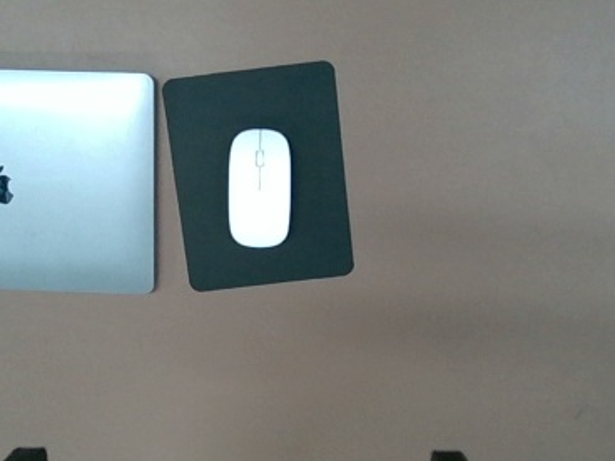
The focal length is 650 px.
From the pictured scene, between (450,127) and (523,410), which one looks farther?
(523,410)

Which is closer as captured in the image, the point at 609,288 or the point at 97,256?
the point at 97,256

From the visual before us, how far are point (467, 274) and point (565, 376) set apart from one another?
0.505 feet

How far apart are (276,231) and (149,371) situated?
0.653ft

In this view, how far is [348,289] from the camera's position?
2.144ft

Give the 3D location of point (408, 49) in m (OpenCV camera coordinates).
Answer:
(0.095, -0.171, 0.619)

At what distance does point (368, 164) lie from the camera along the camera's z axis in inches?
24.99

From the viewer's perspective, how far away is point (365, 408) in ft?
2.21

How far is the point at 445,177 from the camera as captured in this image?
641 mm

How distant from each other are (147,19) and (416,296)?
1.230ft

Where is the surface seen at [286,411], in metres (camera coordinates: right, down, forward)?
(-0.022, 0.189, 0.671)

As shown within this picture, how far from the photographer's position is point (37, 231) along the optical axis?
2.025ft

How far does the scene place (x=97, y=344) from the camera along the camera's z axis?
64.9cm

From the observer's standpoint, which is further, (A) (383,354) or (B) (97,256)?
(A) (383,354)

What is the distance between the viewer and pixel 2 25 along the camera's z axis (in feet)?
1.95

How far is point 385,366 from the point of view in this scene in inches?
26.33

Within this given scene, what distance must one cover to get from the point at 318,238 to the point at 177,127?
0.569 ft

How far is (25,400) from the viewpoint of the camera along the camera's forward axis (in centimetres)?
65.4

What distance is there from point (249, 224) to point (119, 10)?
0.768ft

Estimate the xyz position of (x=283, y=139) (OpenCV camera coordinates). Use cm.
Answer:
(-2.3, -8.5, 61.0)
